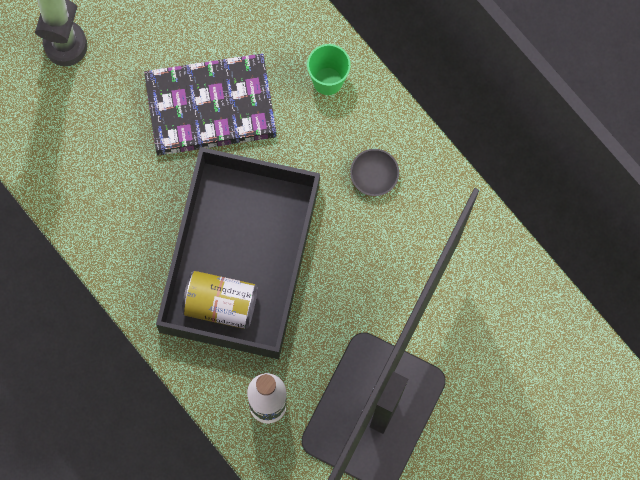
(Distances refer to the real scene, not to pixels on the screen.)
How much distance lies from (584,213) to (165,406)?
92.3cm

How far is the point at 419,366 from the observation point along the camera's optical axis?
3.001m

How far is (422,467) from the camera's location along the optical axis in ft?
9.760

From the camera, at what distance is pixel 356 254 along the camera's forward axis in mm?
3051

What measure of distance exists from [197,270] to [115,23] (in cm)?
45.0

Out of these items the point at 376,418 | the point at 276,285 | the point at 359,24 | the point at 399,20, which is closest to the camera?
the point at 376,418

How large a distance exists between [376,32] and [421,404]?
3.040ft

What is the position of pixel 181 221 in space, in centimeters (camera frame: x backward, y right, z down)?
(-298.2, -22.3, -3.0)

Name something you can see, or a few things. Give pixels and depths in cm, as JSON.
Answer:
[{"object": "bowl", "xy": [374, 172], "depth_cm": 307.8}, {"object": "monitor", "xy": [357, 382], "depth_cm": 299.4}]

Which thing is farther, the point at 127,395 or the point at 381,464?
the point at 127,395

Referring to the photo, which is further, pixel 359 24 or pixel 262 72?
pixel 359 24

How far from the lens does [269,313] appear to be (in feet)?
9.921

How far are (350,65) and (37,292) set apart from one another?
0.962 meters

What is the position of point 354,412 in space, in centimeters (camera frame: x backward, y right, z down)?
(-298.3, 5.5, 27.7)

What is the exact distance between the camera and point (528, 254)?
3.055 metres

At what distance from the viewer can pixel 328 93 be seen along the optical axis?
3094 millimetres

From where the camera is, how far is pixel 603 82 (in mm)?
3779

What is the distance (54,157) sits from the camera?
3080mm
